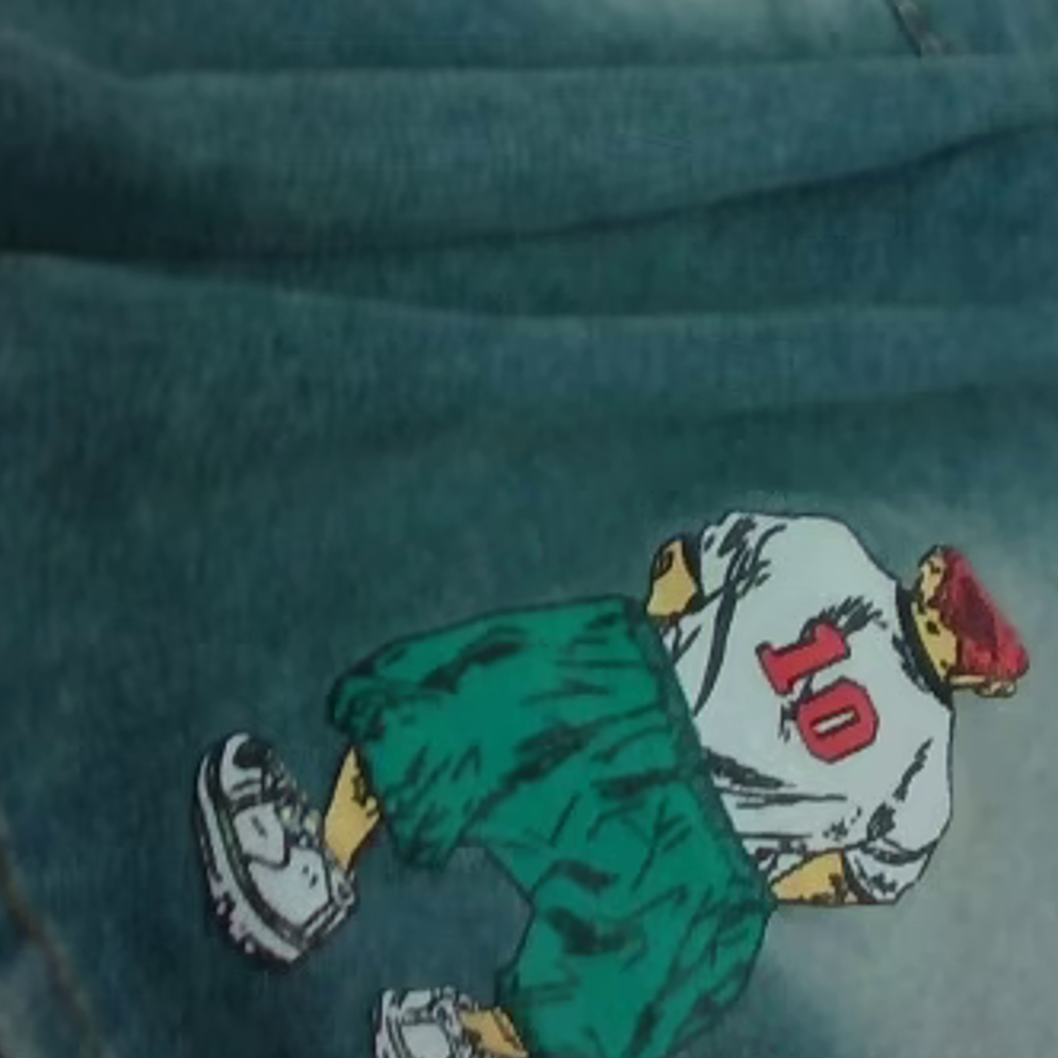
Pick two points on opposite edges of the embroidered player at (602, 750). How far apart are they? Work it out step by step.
Physical size ≈ 5.6 cm
Endpoints: (525, 614), (741, 993)
Size in pixels = √((741 - 525)² + (993 - 614)²) = 436 px
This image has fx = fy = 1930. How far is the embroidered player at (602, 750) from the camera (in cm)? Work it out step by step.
Distance = focal length × physical size / size in pixels = 1930 × 5.6 / 436 = 24.8 cm
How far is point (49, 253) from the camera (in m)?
0.21
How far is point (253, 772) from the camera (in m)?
0.21
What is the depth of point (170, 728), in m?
0.20
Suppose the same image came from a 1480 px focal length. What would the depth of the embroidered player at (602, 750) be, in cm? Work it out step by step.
Distance = focal length × physical size / size in pixels = 1480 × 5.6 / 436 = 19.0 cm
